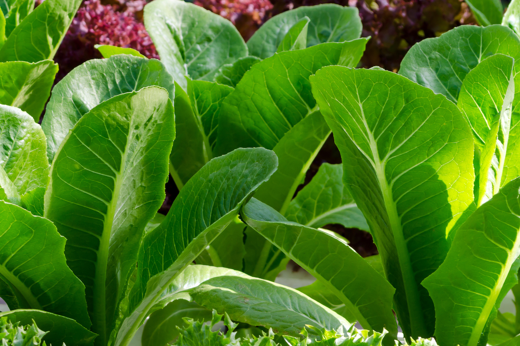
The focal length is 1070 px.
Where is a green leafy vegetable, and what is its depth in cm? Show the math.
Position in the image: (400, 174)
Opposite edges: (373, 71), (432, 330)
Span in pixels = √((432 − 373)² + (330 − 71)²) = 266 px
Actual span ≈ 19.3 cm
Distance = focal length × actual span / span in pixels = 1070 × 19.3 / 266 = 77.6 cm
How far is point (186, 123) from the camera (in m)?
0.964
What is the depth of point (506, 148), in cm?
83.6
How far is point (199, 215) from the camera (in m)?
0.778
